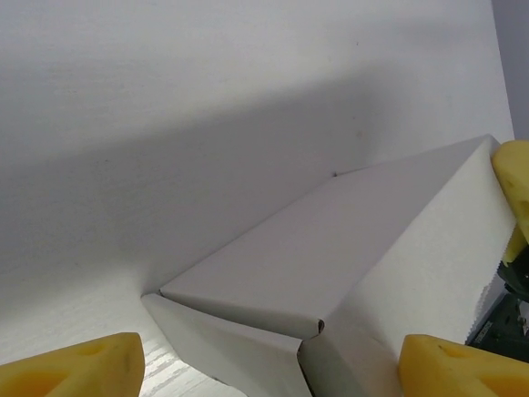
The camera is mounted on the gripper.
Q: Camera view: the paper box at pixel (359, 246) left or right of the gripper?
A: right
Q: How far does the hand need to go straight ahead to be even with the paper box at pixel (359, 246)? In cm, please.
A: 3.0cm
